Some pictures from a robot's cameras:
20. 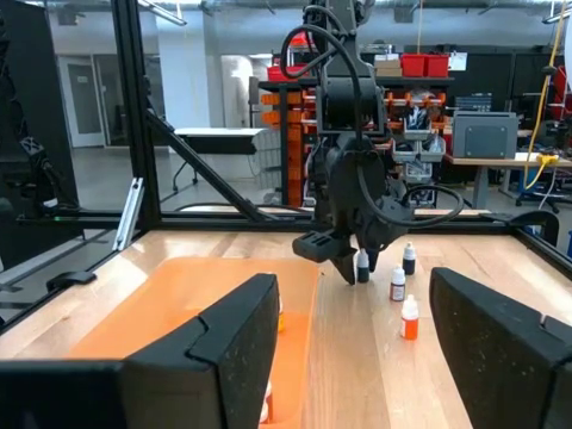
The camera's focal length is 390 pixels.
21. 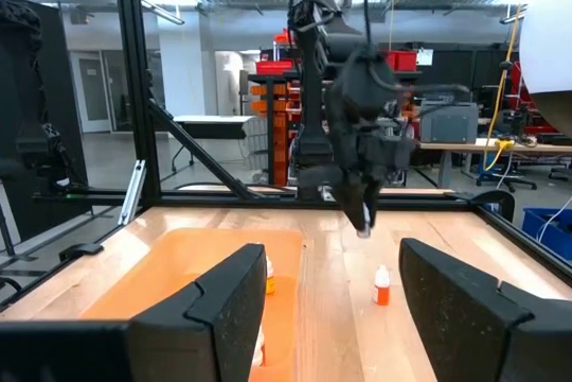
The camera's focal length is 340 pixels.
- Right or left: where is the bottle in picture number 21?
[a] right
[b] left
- a
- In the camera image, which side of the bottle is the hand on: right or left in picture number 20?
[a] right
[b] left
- b
